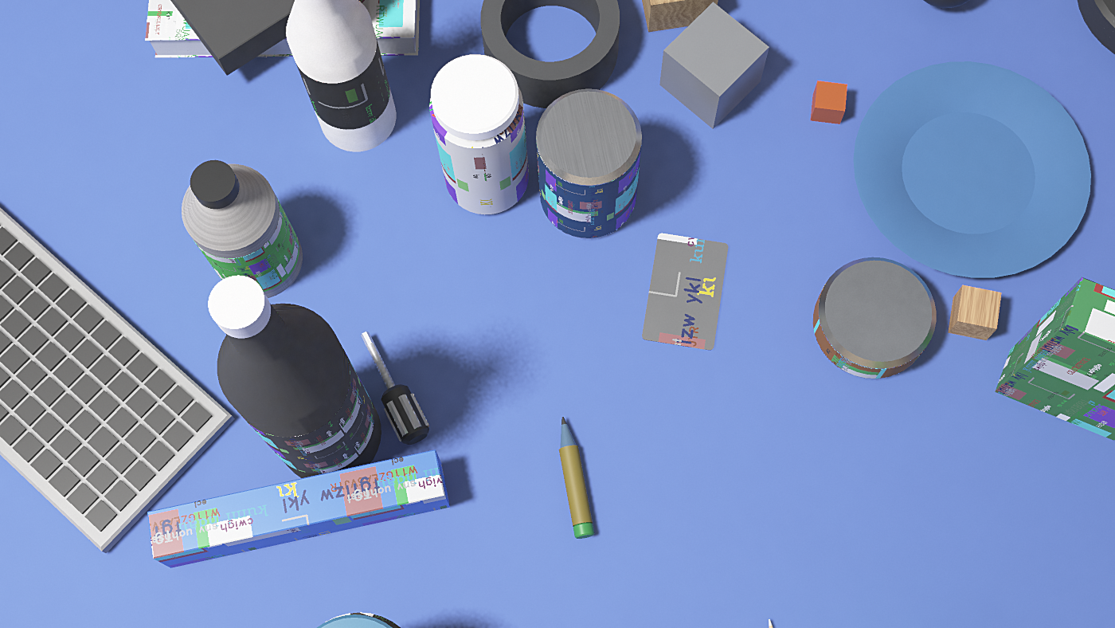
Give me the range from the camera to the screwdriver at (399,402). That's 40.8 inches.
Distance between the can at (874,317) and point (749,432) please Roughly 4.8 inches.
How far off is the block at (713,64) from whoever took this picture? About 42.5 inches.
